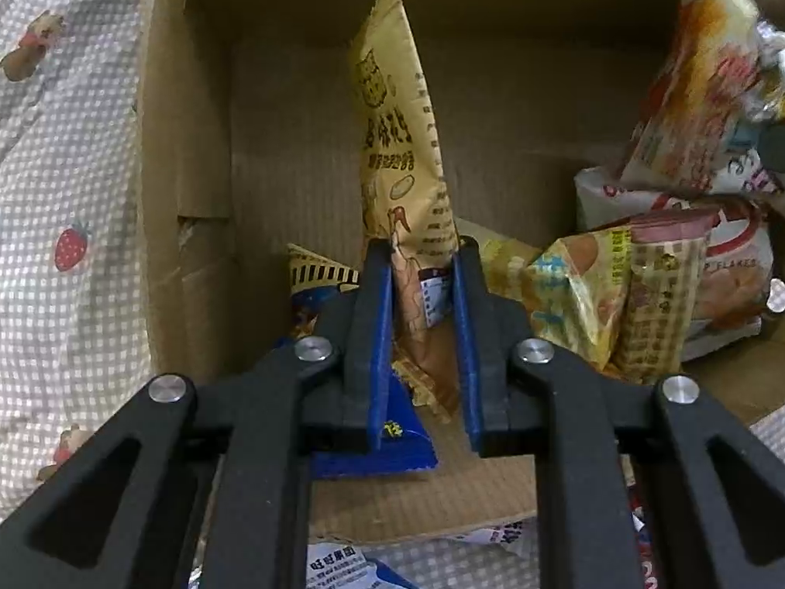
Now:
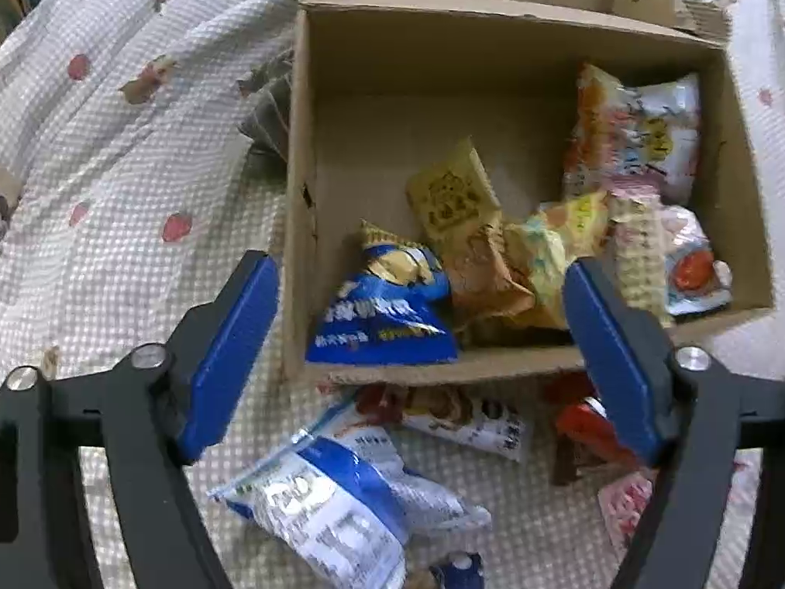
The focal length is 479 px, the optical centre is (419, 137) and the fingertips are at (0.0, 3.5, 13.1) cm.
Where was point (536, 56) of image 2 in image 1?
out of view
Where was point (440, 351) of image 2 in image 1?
[410, 455]
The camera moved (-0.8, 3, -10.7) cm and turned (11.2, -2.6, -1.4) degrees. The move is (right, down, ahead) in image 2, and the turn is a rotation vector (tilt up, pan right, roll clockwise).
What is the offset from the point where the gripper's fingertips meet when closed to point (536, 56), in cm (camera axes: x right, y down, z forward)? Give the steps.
Match in image 1: out of view, so can't triangulate
Depth ~ 28.9 cm
Right of the camera ~ 7.3 cm
Down from the camera ~ -5.1 cm
Offset = (right, down, depth) - fingertips = (7.3, -5.1, 28.9) - (0.0, 3.5, 13.1) = (7.3, -8.6, 15.8) cm
Would closing now pinch that exact spot? no
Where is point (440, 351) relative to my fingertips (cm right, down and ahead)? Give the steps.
Match in image 1: (410, 455)
Lens distortion: too large to triangulate
Depth ~ 21.5 cm
Right of the camera ~ 1.0 cm
Down from the camera ~ 10.4 cm
Offset = (right, down, depth) - fingertips = (1.0, 10.4, 21.5) - (0.0, 3.5, 13.1) = (1.0, 6.9, 8.4) cm
Would closing now pinch that exact spot? no
